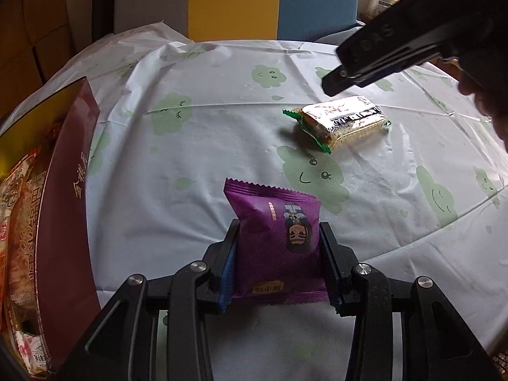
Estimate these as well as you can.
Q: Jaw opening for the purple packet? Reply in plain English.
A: It's about 38 mm across.
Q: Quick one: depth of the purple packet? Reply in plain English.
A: That's 86 mm.
